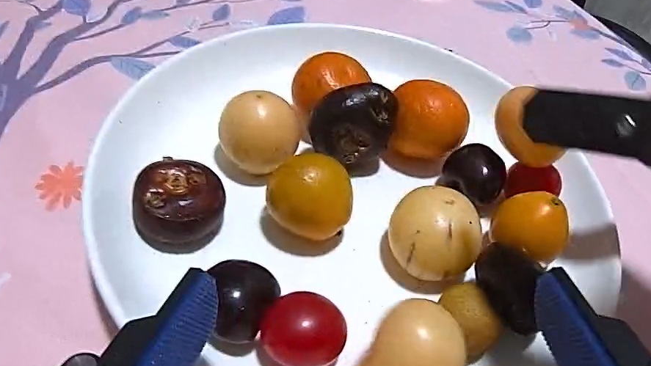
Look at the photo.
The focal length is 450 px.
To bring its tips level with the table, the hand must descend 0.06 m.
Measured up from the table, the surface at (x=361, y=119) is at 0.04 m.
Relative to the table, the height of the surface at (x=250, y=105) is 0.04 m.
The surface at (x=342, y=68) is 0.04 m above the table.
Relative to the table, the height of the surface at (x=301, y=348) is 0.03 m.
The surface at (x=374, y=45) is 0.03 m above the table.
